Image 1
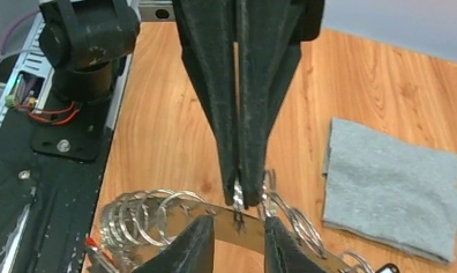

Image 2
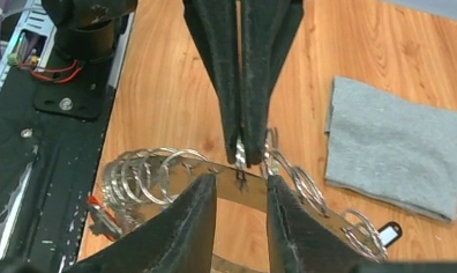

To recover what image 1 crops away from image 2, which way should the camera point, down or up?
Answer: down
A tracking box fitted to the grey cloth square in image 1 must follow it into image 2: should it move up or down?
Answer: up
